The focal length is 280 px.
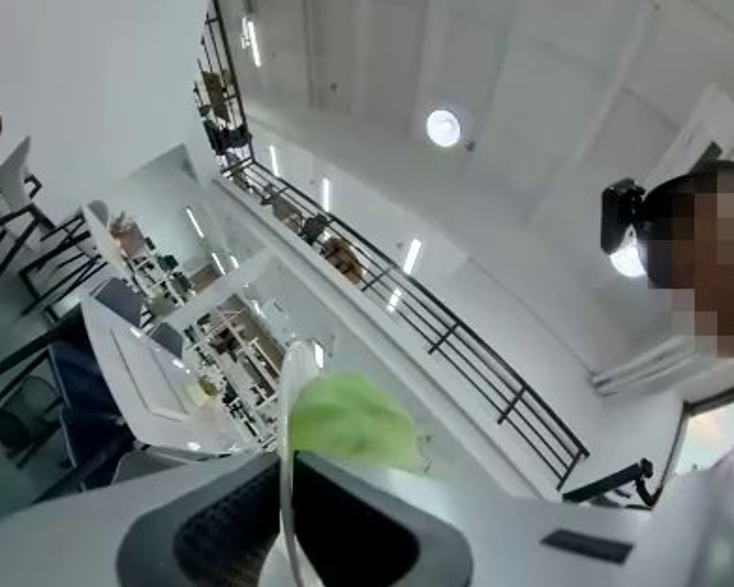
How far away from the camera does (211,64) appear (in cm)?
357.9

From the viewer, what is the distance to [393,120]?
544.2cm

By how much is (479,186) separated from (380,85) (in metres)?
2.677

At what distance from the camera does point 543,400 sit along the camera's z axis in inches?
144.72

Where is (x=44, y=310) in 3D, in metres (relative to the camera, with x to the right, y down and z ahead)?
(-2.330, 0.079, 1.218)

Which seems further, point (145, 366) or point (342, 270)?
point (342, 270)

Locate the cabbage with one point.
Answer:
(355, 417)

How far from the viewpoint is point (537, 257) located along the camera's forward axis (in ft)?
15.573

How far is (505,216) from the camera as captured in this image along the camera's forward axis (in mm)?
4994

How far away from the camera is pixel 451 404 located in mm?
3345

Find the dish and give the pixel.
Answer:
(288, 452)

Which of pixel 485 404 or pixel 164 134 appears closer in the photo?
pixel 164 134

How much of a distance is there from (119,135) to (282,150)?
473.2 centimetres

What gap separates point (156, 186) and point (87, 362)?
220.85 inches

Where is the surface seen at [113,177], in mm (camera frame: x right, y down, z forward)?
(-2784, -1447, 2294)

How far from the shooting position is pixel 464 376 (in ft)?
12.023

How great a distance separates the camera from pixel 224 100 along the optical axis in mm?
4305

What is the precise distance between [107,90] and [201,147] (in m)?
2.758
